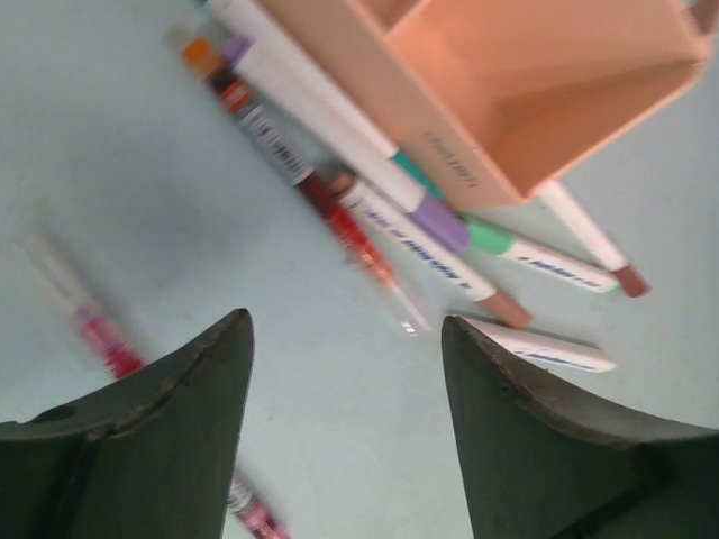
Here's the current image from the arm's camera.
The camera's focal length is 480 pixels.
The depth at the pink pen at pixel [101, 337] is 14.6 cm.
Comparing the surface at [680, 327] and the surface at [88, 156], the smaller distance from the camera belongs to the surface at [88, 156].
The camera sees the surface at [454, 97] at a depth of 22.4 cm.
